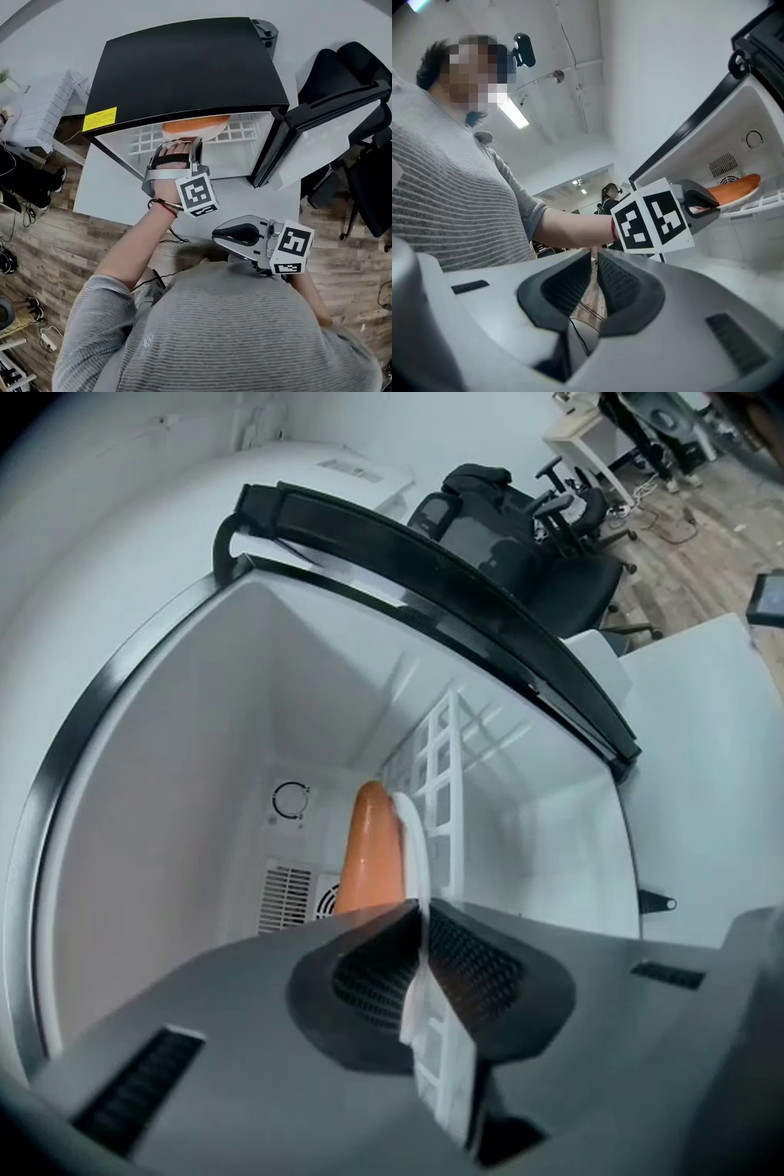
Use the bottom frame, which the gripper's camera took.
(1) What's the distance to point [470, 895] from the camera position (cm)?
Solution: 31 centimeters from the camera.
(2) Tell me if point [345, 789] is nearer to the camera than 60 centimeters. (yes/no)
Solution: yes
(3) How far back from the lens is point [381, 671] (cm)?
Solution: That's 16 centimeters.
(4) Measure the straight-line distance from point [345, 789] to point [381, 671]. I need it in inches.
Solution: They're about 7 inches apart.
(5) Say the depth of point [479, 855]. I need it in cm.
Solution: It's about 34 centimeters away.
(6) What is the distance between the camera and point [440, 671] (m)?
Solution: Roughly 0.15 meters.
